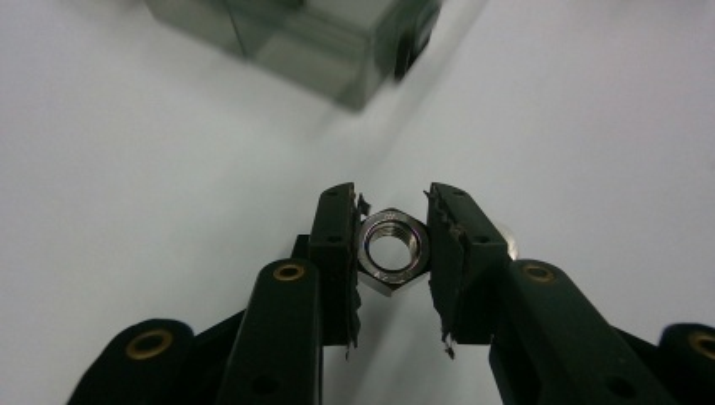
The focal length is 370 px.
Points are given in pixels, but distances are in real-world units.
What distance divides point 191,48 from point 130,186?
7.9cm

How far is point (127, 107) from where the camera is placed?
16.7 centimetres

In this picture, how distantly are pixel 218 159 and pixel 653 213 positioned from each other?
17.8cm

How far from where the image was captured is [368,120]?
16.3 centimetres

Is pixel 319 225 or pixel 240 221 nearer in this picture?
pixel 319 225

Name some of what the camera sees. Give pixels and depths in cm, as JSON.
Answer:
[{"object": "steel hex nut", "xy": [392, 252], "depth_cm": 13.1}]

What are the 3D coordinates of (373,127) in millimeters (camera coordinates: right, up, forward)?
(7, 33, 162)

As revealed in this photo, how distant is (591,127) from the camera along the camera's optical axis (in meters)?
0.162

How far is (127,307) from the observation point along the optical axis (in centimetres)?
12.9

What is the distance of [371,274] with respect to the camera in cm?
9.2

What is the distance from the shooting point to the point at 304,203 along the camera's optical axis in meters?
0.146

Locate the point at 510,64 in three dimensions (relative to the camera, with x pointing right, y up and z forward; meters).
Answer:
(0.074, 0.067, 0.177)

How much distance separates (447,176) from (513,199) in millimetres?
28

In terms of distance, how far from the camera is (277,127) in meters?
0.162

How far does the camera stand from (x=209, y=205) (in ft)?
0.478

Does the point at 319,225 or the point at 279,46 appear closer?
the point at 319,225

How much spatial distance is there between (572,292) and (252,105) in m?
0.147

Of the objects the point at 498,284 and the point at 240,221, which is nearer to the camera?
the point at 498,284
